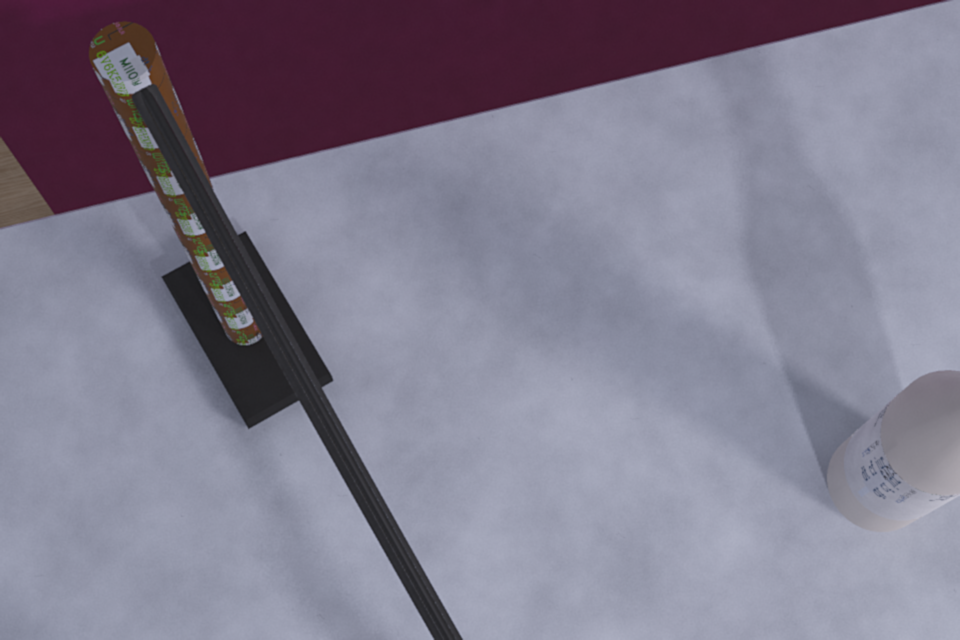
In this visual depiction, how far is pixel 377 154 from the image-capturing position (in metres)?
0.93

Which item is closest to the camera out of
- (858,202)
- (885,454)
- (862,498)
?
(885,454)

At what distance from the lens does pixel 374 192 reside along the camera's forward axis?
924mm

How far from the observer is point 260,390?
0.87 m

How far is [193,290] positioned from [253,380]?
6.8 centimetres

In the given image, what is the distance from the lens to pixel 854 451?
2.677 feet

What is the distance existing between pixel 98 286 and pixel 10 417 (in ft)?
0.31

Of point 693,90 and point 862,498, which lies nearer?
point 862,498

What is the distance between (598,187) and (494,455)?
18.3cm

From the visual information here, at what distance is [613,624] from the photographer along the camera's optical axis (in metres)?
0.85

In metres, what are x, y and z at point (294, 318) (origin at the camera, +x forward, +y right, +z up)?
(0.883, -0.111, 0.001)

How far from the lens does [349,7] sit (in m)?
1.29

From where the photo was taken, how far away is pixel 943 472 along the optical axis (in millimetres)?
727

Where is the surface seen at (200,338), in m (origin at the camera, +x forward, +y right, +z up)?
(0.878, -0.166, -0.011)

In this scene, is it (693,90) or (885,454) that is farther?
(693,90)

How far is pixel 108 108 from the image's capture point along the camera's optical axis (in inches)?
52.79

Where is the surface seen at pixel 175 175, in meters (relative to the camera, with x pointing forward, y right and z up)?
(0.575, -0.118, 0.056)

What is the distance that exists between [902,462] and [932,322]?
187 mm

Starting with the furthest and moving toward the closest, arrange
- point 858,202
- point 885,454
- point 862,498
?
point 858,202 → point 862,498 → point 885,454

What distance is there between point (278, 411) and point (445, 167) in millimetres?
186

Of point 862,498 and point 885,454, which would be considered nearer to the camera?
point 885,454

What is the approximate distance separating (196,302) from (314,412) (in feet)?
0.99

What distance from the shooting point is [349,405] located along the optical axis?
0.88 meters
